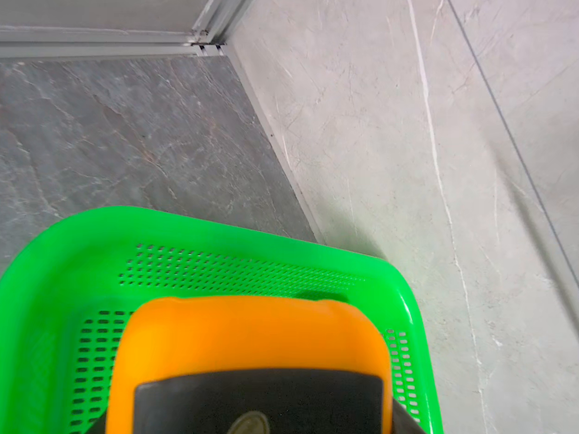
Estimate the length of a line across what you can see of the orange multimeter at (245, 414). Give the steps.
Real span: about 6.2 cm
Edges: (107, 414), (391, 414)
Span in pixels = 391 - 107 = 284 px
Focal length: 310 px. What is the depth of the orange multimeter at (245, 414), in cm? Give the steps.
Depth = focal length * real span / span in pixels = 310 * 6.2 / 284 = 6.8 cm
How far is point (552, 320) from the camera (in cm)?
30.9
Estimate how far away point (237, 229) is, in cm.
23.3
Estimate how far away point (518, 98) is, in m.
0.272
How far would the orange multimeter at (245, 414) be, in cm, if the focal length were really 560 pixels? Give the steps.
Depth = focal length * real span / span in pixels = 560 * 6.2 / 284 = 12.2 cm
